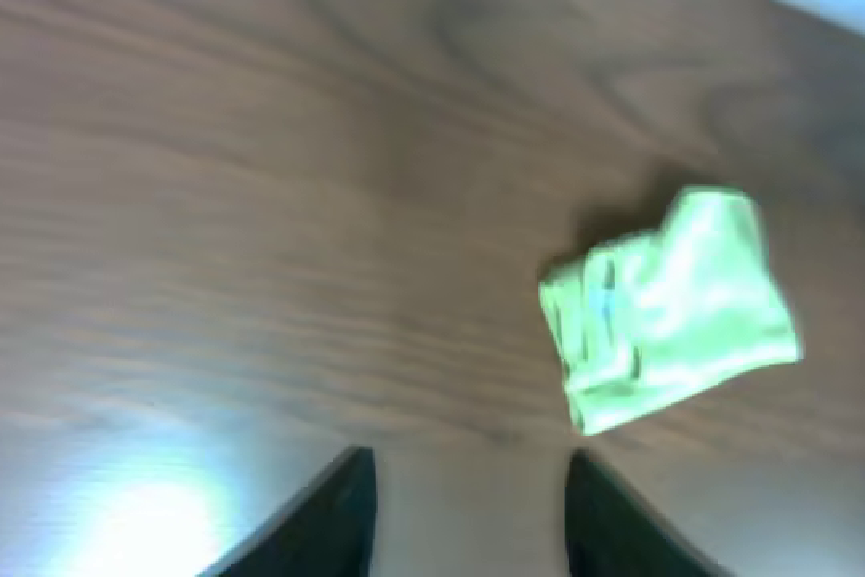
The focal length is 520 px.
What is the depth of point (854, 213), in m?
0.43
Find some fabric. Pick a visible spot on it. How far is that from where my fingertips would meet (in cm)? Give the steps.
Where the fingertips would meet: at (459, 473), depth ≈ 9.5 cm
Fabric: at (670, 319), depth ≈ 31.4 cm
Forward = object depth - fingertip depth = 31.4 - 9.5 = 21.9 cm
Right of the fingertips ≈ 12.5 cm
Down from the fingertips ≈ -1.5 cm
Straight-line distance = sqrt(forward^2 + right^2 + down^2) = sqrt(21.9^2 + 12.5^2 + (-1.5)^2) = 25.3 cm
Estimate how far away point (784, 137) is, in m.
0.41
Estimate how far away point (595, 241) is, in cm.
35.2
